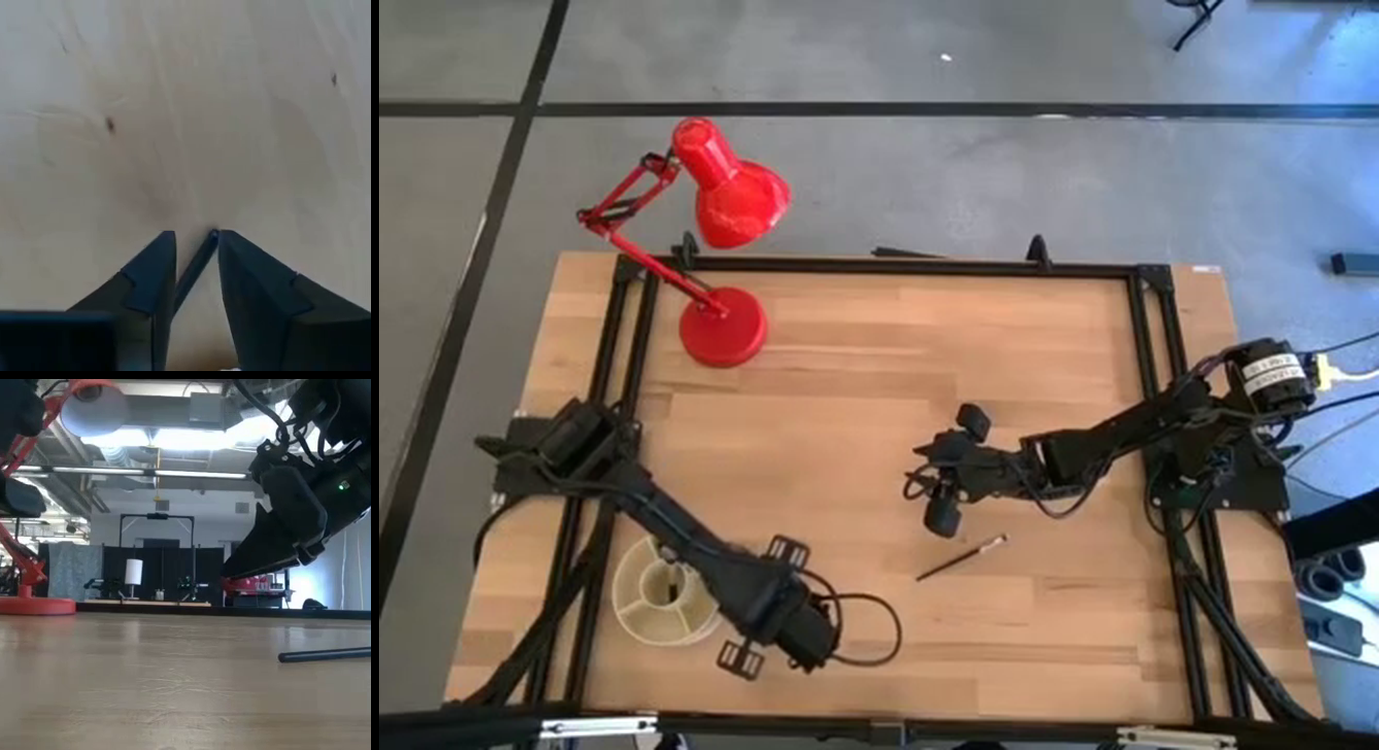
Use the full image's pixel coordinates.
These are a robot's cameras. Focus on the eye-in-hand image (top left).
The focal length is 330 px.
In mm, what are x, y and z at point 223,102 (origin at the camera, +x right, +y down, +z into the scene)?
(12, -26, 107)

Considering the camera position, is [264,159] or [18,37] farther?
[264,159]

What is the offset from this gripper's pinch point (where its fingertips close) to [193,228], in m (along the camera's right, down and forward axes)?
(-0.001, -0.004, 0.015)

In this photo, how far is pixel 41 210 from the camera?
4.62 inches

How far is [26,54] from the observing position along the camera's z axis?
0.318 feet

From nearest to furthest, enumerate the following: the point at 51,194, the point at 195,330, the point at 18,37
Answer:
the point at 18,37 < the point at 51,194 < the point at 195,330

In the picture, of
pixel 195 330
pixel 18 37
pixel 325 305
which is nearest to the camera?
pixel 325 305

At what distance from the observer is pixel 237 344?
0.280ft

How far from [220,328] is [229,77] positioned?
103 mm

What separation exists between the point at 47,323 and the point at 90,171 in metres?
0.08

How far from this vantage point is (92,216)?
0.392 ft

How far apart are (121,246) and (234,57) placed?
0.252 ft

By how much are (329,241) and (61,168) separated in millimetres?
103

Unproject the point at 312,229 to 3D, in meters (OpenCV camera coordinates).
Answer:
(0.047, 0.016, 0.128)

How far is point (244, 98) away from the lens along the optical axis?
0.350 feet

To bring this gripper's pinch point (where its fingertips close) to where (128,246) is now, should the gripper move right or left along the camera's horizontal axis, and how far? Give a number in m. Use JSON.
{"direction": "left", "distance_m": 0.025}

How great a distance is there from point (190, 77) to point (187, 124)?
0.01 m

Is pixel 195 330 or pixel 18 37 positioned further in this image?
pixel 195 330

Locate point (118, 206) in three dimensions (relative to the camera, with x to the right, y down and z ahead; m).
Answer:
(-0.024, 0.008, 0.119)

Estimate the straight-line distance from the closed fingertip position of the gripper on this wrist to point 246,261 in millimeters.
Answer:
30

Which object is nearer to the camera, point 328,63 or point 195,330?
point 328,63

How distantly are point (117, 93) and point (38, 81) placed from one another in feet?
0.08

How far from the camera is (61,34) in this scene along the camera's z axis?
96 millimetres

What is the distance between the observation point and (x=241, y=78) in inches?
4.11

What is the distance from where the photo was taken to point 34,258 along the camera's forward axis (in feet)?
0.41

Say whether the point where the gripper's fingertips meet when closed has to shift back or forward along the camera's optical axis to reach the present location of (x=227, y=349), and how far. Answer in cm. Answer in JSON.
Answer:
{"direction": "forward", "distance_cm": 4.0}

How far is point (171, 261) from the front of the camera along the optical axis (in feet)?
0.27
